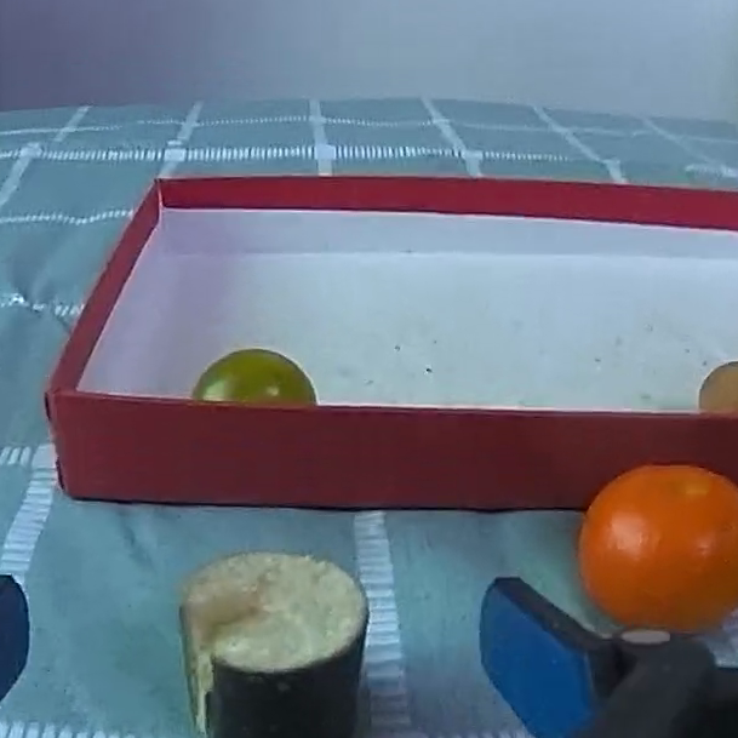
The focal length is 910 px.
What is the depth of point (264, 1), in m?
1.152
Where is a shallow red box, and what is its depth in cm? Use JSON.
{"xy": [501, 344], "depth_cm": 31.1}
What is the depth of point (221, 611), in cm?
14.2
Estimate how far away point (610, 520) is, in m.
0.189
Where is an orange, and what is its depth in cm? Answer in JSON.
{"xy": [669, 542], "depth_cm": 18.0}
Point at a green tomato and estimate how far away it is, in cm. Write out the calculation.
Pixel: (252, 372)
Endpoints: (202, 373), (307, 378)
Apparent size = sqrt((307 - 202)**2 + (378 - 373)**2) = 105 px
Actual size ~ 2.8 cm
Distance = focal length * actual size / apparent size = 910 * 2.8 / 105 = 24.3 cm
